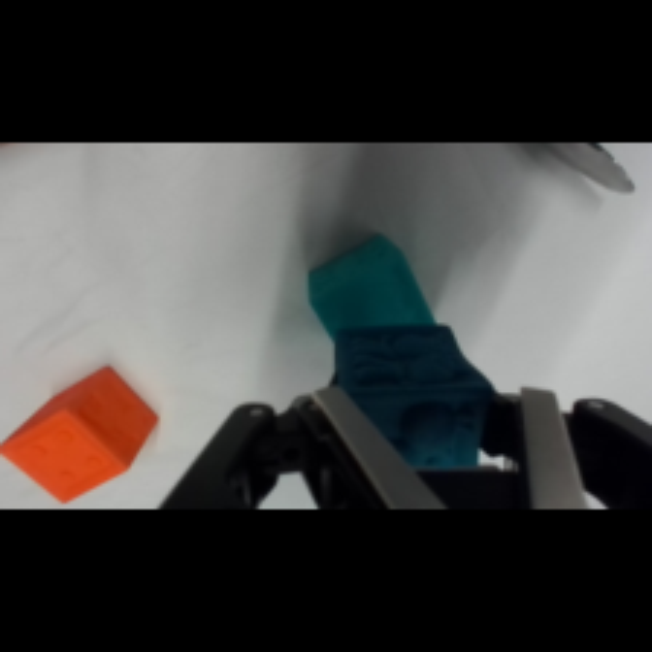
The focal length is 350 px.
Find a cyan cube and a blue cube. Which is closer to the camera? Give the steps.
Cyan cube: at (371, 292), depth ≈ 18.2 cm
Blue cube: at (414, 385), depth ≈ 12.4 cm
Comparison: 12.4 < 18.2
Answer: blue cube
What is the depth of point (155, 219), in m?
0.211
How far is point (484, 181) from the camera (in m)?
0.213
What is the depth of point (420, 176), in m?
0.210
